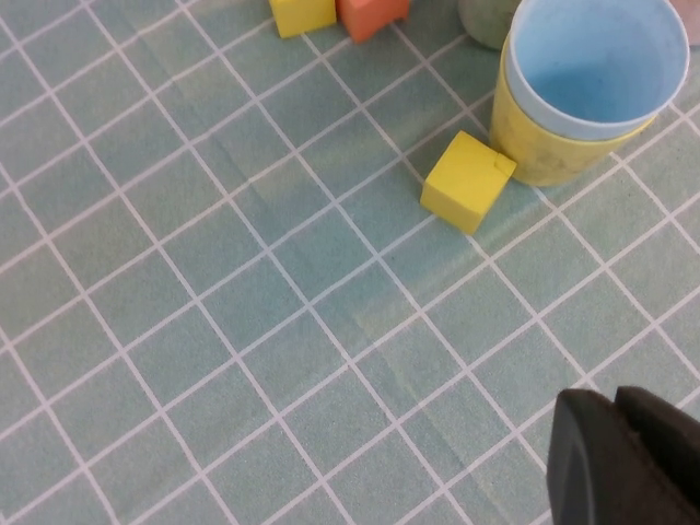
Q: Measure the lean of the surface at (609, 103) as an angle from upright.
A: 7°
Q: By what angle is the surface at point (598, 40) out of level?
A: 87°
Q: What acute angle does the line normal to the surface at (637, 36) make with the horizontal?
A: 4°
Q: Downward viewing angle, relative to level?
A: 75°
